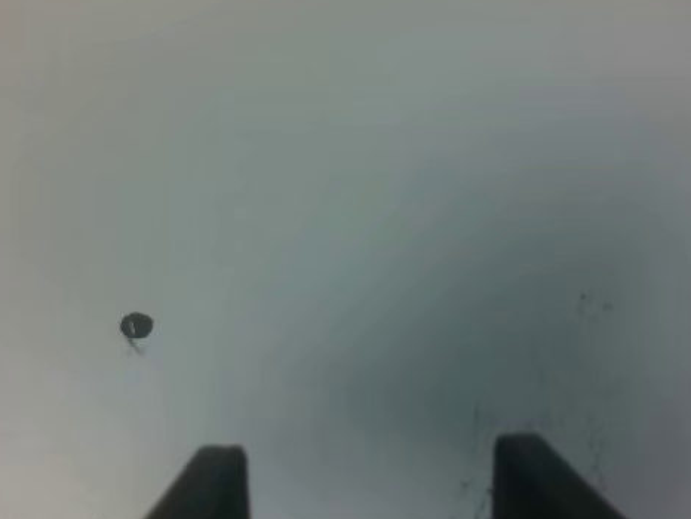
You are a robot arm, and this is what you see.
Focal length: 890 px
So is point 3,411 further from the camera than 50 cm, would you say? No.
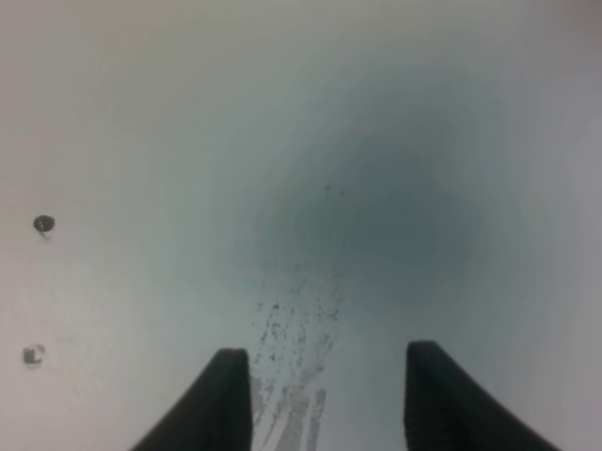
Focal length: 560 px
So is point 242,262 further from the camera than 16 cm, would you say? Yes.
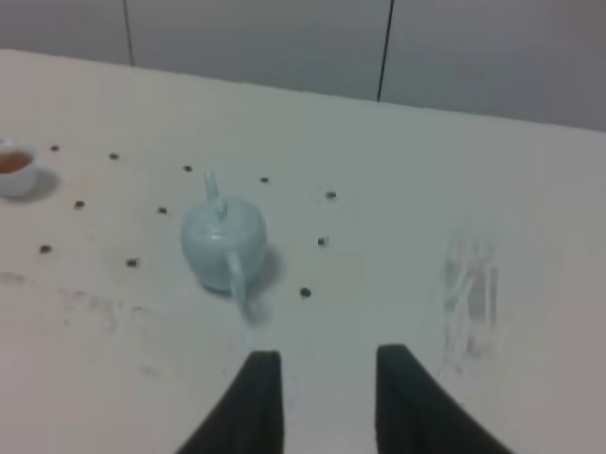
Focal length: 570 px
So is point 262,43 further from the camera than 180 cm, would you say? No.
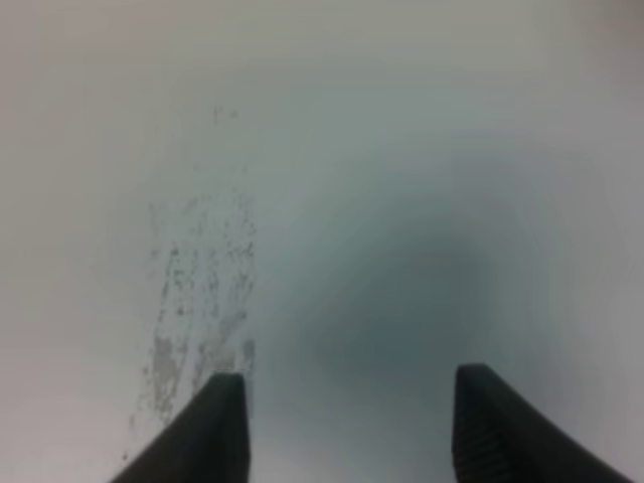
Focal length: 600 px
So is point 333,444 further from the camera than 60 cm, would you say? No.
